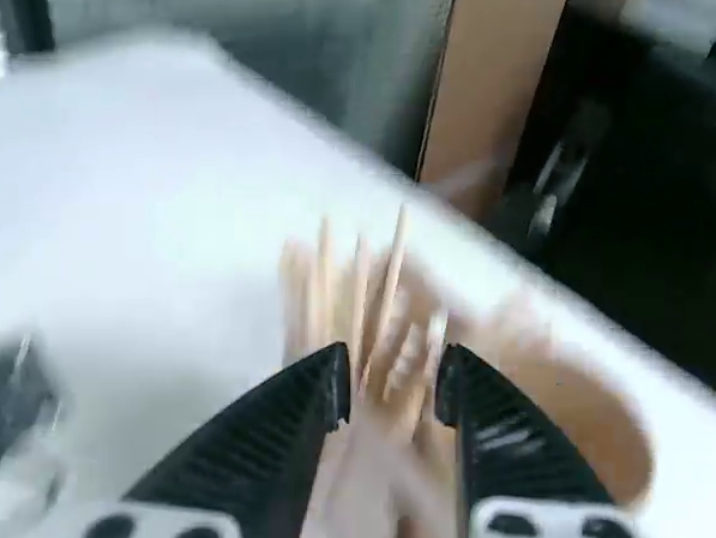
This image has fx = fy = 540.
**Question:** dist the spot at 181,322 to the counter at 126,162? Answer in centimeters.
**Answer:** 19.8 centimetres.

**Question:** What is the depth value of the counter at 126,162? Answer in centimeters.
**Answer:** 50.8 centimetres.

**Question:** Which has more distance from the camera: the spot at 181,322 or the spot at 523,518?
**Answer:** The spot at 181,322.

**Question:** Which one is less deep in the scene, the spot at 199,324 or the spot at 594,119?
**Answer:** The spot at 199,324.

